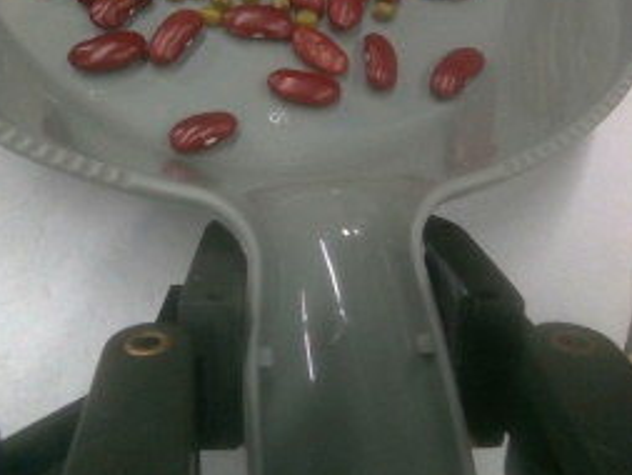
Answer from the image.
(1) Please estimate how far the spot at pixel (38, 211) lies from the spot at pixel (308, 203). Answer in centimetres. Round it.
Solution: 6 cm
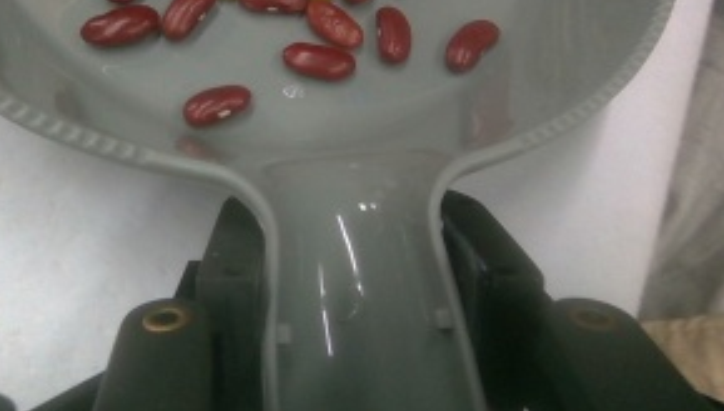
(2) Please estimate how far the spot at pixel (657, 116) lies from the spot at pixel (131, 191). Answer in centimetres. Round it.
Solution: 13 cm
